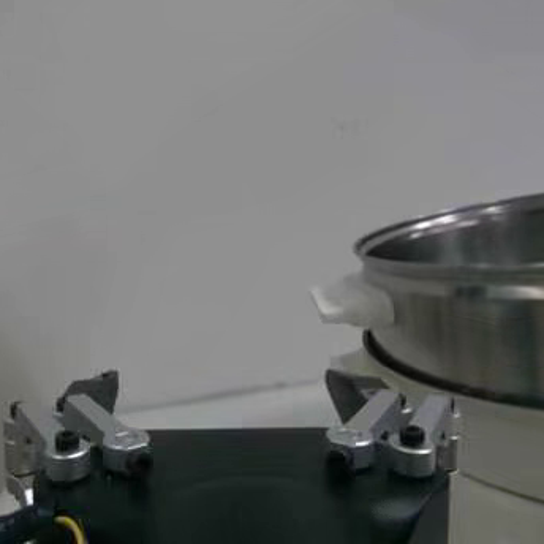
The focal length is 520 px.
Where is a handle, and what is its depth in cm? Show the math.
Position in the image: (351, 302)
Edge pixels: (313, 299), (389, 299)
Size in the image = 389 - 313 = 76 px
True size: about 5.2 cm
Depth = focal length * true size / size in the image = 520 * 5.2 / 76 = 35.6 cm
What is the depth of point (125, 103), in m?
0.674
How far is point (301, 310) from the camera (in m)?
0.696
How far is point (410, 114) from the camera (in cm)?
65.1
